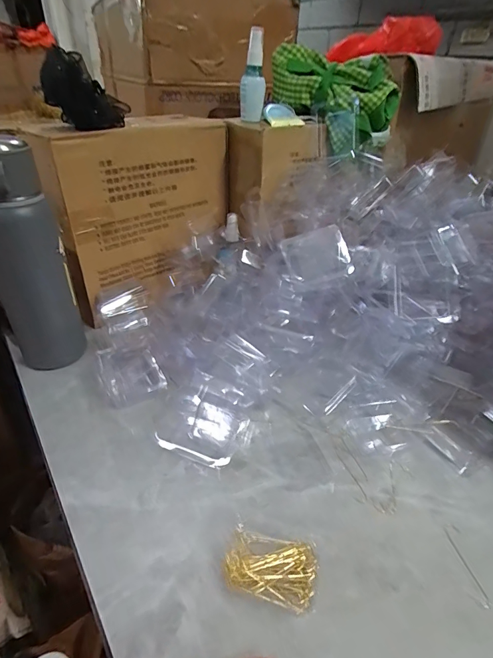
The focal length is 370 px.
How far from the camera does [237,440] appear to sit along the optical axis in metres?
0.42

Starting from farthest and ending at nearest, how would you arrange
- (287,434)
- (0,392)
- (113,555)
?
(0,392) → (287,434) → (113,555)

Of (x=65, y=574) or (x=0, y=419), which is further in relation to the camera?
(x=0, y=419)

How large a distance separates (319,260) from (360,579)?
1.281 ft

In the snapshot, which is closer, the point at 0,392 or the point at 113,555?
the point at 113,555

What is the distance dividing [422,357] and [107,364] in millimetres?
416

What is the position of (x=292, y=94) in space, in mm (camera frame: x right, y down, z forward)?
(79, -403, 639)

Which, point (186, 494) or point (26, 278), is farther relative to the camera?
point (26, 278)

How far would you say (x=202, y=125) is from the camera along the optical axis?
1.903 feet

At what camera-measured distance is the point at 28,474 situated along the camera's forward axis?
2.590ft

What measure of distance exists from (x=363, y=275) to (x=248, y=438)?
0.28m

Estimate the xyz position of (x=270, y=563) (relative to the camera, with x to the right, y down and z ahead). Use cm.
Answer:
(1.9, 19.1, 30.3)

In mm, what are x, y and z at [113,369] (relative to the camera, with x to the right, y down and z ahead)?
(-178, 54, 496)

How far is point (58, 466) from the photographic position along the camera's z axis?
38.6 centimetres

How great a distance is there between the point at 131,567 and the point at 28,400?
25.0 cm

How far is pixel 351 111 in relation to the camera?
2.023ft

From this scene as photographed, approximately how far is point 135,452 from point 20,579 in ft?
1.50

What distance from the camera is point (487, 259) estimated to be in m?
0.53

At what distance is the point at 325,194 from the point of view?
23.66 inches

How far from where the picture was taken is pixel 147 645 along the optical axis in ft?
0.88

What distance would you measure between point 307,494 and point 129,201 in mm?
453

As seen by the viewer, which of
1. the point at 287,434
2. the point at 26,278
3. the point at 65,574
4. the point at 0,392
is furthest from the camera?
the point at 0,392

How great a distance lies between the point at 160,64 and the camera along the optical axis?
28.89 inches
